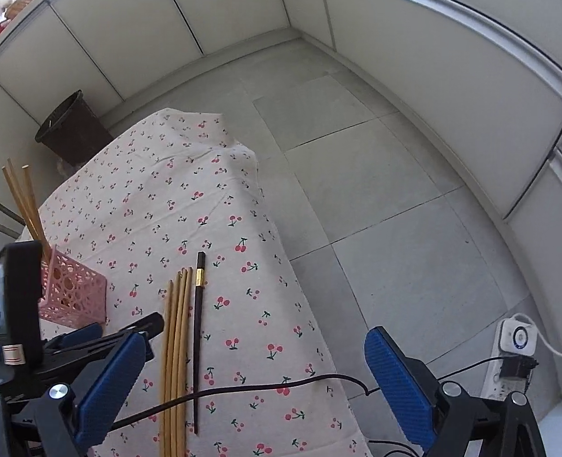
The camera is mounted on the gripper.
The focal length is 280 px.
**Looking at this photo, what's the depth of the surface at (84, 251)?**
Roughly 14.4in

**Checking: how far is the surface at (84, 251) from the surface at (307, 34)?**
Roughly 44.2in

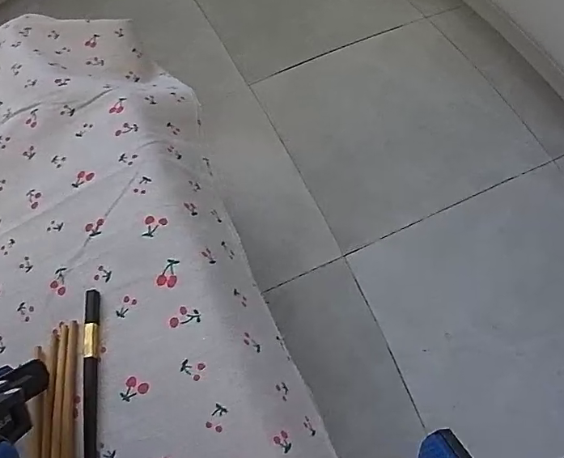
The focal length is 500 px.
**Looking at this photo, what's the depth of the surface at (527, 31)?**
Roughly 21.4in

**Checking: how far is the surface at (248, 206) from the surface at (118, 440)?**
Roughly 15.6in

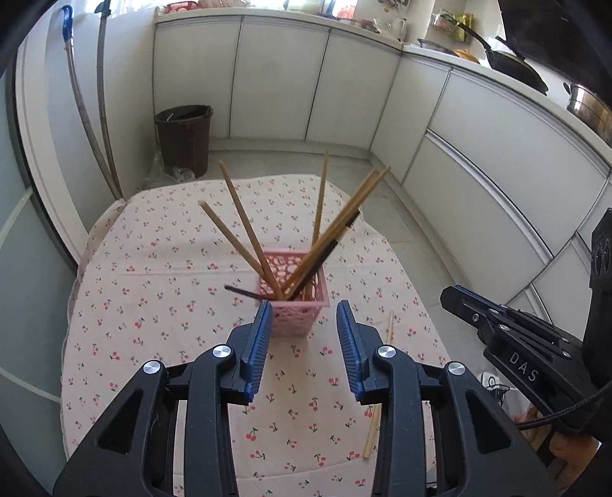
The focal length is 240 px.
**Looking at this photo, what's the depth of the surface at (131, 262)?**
Roughly 13.1in

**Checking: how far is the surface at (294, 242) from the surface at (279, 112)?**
Roughly 36.5in

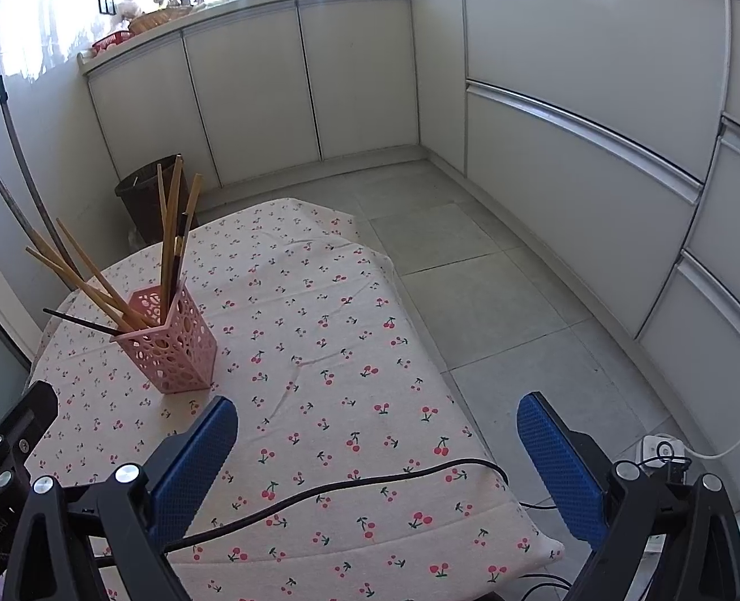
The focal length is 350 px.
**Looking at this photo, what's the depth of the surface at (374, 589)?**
Roughly 7.7in

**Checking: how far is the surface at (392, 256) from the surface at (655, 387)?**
Roughly 28.7in

